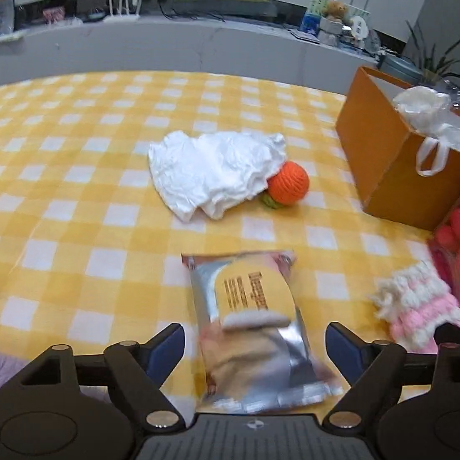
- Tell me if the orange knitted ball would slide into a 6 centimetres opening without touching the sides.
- yes
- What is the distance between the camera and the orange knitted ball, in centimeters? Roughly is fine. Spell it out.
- twenty-nine centimetres
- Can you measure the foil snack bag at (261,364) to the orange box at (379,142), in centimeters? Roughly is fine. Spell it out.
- twenty-seven centimetres
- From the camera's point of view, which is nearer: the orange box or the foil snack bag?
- the foil snack bag
